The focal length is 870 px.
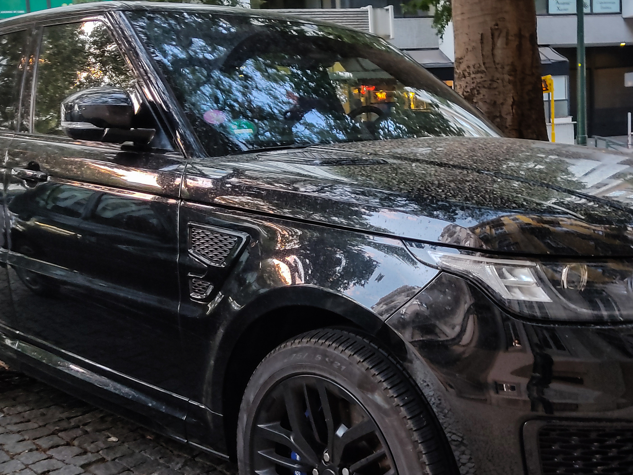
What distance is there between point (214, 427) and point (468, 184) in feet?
3.80

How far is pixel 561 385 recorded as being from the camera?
80.1 inches

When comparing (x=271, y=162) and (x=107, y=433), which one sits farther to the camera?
(x=107, y=433)

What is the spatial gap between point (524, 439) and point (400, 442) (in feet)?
1.04

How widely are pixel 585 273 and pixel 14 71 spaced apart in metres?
3.02

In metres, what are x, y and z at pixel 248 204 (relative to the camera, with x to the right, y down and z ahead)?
(-0.21, -0.10, 2.67)

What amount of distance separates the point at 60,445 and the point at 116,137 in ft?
5.53

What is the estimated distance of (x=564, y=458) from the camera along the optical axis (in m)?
2.10

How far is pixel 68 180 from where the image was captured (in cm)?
343

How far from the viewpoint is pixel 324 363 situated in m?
2.37

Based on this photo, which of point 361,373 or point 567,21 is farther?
point 567,21

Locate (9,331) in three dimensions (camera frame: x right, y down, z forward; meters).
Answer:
(-1.36, 0.42, 3.96)

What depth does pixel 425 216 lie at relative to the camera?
228 cm

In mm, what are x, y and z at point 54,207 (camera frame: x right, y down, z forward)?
(-1020, -116, 3488)

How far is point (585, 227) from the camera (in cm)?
219

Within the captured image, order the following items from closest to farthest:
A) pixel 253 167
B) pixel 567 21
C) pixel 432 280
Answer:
pixel 432 280
pixel 253 167
pixel 567 21

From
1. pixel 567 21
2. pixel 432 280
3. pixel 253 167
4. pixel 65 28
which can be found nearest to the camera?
pixel 432 280

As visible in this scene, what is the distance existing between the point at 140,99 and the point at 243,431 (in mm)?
1245

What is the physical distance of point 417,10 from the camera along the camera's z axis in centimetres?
2794

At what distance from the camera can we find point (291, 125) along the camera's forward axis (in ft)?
10.5

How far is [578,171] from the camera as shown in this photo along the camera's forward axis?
2.73 metres

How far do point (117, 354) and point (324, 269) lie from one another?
1195mm

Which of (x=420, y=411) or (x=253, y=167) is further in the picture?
(x=253, y=167)
